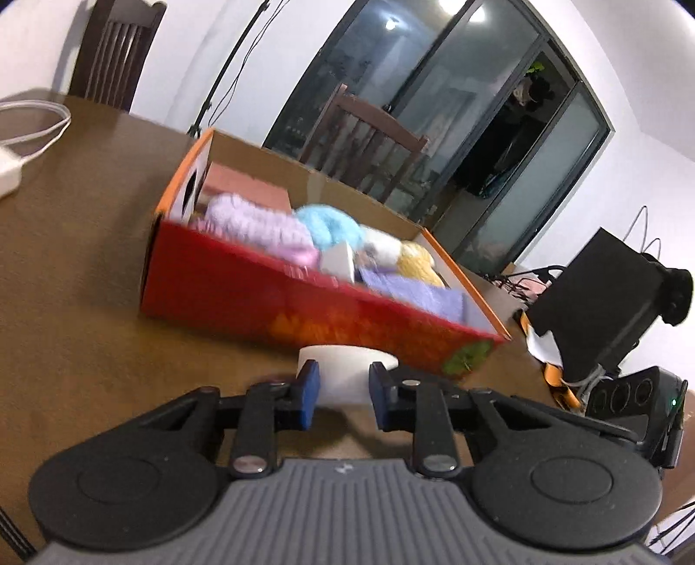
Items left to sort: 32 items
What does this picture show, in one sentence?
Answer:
It shows a robot gripper at a white object on a brown table, in front of a red box filled with soft, colorful items.
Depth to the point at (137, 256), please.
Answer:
Approximately 21 centimeters.
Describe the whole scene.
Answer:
A black two-fingered gripper reaches over a brown table, with a rounded white object between its fingertips. Behind it is a red box holding soft, colorful items in purple, blue, white and yellow. Wooden chairs, glass panels in dark frames and some black equipment with cables are in the background.
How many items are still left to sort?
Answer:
There are 32 items left to sort.
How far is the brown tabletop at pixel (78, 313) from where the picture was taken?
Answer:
Approximately 14 centimeters.
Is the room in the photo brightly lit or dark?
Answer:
The room is brightly lit, with pale walls and lights reflected in the glass.
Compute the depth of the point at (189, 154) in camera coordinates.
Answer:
Approximately 22 centimeters.
